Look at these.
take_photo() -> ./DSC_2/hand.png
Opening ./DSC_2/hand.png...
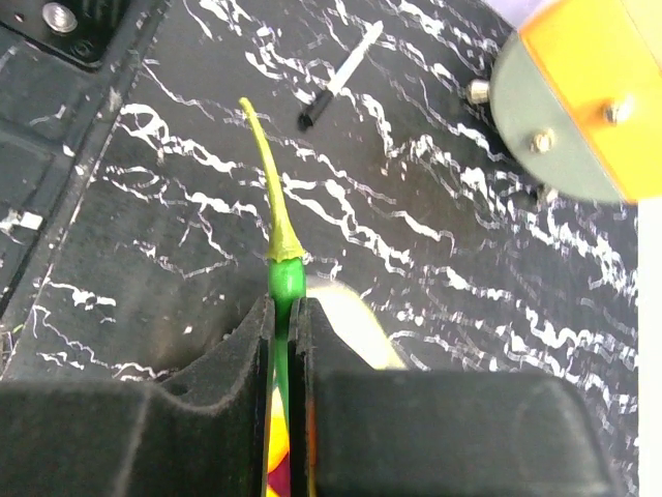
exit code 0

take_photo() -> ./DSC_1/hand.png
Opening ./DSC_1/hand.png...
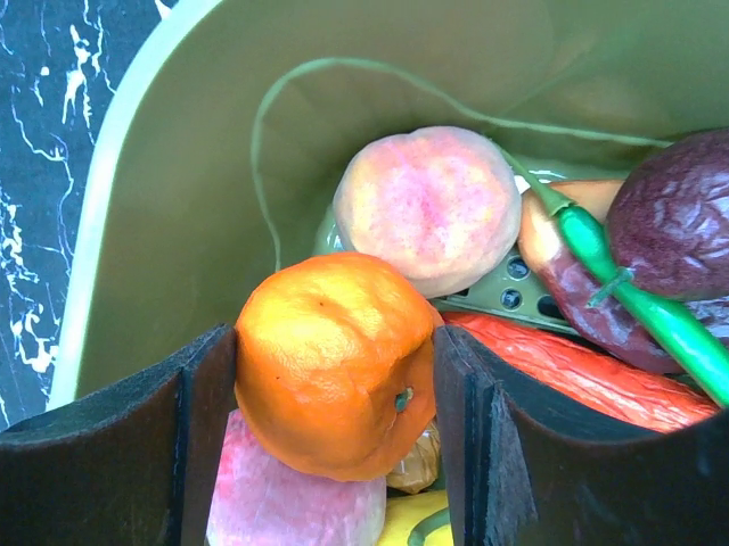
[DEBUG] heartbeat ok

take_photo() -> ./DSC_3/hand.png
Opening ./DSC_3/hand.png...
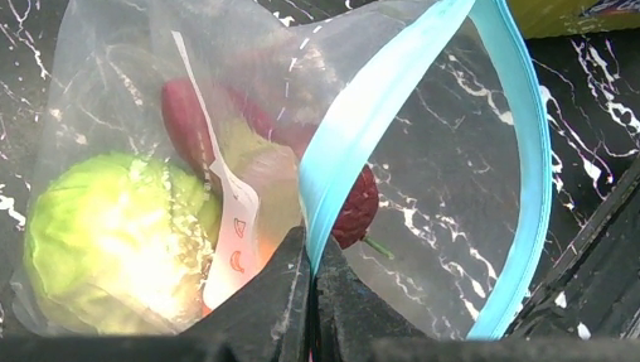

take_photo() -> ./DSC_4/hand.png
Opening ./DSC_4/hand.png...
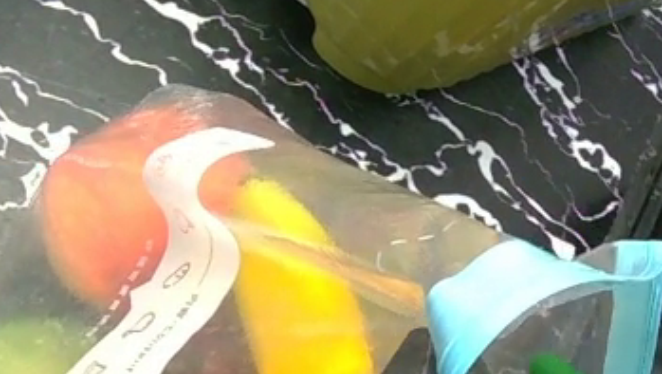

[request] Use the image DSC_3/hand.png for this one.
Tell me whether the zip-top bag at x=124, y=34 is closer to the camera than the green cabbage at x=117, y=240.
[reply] Nope
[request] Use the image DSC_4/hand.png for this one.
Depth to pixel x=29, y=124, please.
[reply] Around 38.8 centimetres
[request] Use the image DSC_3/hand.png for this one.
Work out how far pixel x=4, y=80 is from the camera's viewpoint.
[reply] Around 32.8 centimetres
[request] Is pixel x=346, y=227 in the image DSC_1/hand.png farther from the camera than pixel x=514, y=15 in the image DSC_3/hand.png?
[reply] Nope
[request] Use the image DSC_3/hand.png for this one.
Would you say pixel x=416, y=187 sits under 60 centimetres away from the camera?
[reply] Yep
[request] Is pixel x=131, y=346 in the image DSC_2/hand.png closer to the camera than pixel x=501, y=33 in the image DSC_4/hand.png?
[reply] Yep
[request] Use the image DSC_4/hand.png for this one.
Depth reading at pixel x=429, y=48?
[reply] Around 41.0 centimetres
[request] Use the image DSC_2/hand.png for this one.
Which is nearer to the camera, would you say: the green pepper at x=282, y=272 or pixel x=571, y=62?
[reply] The green pepper at x=282, y=272
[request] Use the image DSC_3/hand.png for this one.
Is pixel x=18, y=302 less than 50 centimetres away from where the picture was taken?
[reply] Yep
